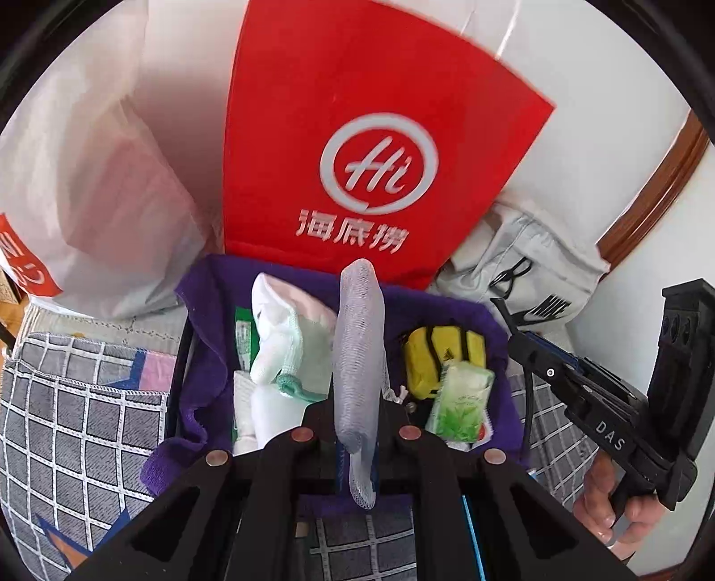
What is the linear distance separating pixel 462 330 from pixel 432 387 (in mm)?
83

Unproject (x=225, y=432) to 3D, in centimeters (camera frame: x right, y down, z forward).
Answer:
(-10.1, 9.6, 18.4)

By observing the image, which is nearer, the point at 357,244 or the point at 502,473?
the point at 502,473

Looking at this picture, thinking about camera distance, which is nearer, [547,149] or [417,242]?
[417,242]

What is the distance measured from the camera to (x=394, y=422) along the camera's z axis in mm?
88

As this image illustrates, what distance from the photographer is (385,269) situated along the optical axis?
274mm

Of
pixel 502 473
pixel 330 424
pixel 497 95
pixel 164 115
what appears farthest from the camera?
pixel 164 115

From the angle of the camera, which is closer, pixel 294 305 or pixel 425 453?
pixel 425 453

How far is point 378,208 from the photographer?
210 millimetres

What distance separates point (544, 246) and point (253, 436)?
358mm

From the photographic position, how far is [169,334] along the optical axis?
0.703 ft

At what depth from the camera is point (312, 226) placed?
0.222 metres

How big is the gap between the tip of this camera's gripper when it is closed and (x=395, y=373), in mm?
145

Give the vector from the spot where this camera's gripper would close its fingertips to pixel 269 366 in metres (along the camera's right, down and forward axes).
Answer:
(-0.052, 0.000, 0.033)

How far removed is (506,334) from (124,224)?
0.403 meters

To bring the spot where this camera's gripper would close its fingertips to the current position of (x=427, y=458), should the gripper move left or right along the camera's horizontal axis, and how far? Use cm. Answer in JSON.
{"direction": "right", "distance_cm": 2.1}

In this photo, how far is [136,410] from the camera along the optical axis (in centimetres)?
16.7

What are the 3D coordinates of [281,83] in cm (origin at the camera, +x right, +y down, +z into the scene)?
(-4.3, -13.7, 12.0)

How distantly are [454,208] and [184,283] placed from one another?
23.9 centimetres

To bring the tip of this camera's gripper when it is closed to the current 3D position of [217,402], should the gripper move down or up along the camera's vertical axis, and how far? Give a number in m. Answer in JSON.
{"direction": "down", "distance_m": 0.040}

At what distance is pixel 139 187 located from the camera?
131 millimetres

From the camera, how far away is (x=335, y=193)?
0.195 meters

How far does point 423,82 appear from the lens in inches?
4.85

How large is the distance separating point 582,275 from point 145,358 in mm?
569

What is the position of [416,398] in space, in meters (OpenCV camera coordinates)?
(0.063, 0.087, 0.256)

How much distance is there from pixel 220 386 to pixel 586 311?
761 millimetres

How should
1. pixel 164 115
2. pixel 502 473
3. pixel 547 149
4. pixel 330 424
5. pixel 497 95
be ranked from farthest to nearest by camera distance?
pixel 547 149 > pixel 164 115 > pixel 497 95 > pixel 330 424 > pixel 502 473
